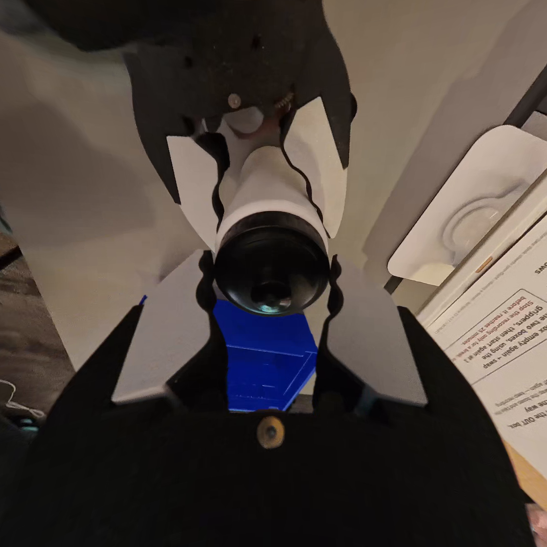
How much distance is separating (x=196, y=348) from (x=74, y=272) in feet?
1.364

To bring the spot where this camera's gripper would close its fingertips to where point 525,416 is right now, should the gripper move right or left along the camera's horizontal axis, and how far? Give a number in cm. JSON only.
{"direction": "right", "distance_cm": 24.7}

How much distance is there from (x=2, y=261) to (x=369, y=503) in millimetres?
991

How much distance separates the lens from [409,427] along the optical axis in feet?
0.177

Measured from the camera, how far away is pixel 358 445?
4.7cm

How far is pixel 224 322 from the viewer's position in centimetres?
36.6

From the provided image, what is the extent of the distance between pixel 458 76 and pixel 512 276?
210mm

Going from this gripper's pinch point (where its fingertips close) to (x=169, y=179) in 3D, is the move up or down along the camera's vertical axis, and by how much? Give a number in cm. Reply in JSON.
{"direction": "up", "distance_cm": 4.6}

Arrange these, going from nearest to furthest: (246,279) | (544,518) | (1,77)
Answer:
(246,279), (1,77), (544,518)

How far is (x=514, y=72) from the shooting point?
0.238 meters

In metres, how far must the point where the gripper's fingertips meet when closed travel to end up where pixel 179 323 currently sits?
0.076

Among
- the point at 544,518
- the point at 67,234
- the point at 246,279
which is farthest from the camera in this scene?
the point at 544,518

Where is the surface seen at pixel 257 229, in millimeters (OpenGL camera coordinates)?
(-8, 22, -111)

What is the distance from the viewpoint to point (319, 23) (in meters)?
0.096

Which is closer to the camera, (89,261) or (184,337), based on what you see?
(184,337)

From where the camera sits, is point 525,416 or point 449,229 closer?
point 525,416

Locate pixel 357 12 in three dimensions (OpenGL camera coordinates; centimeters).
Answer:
(7.6, 23.6, -20.8)

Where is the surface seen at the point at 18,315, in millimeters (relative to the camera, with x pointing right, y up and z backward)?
(-1494, -244, -1344)

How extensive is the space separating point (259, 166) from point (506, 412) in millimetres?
345

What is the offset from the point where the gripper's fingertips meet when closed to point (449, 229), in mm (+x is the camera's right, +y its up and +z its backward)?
(260, 54, -196)

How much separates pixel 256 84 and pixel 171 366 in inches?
4.81

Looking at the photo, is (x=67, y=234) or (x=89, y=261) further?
(x=89, y=261)

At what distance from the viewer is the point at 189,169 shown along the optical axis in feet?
0.441

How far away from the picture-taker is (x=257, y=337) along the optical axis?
360mm

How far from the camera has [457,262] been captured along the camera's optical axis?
0.377m

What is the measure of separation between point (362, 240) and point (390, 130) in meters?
0.144

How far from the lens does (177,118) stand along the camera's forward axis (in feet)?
0.385
